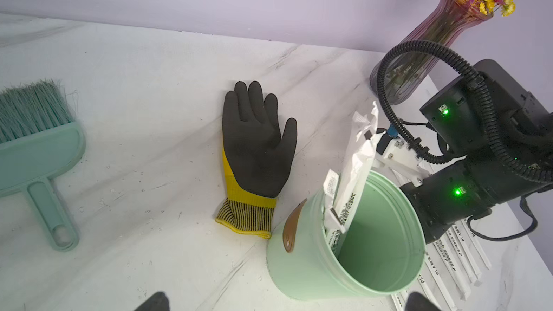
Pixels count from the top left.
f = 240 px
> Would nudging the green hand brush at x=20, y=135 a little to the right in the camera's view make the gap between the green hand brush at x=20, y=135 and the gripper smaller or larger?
Smaller
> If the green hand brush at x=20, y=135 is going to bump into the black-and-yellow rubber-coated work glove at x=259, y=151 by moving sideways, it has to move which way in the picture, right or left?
Right
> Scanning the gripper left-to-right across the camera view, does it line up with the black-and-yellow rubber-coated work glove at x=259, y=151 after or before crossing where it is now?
Before
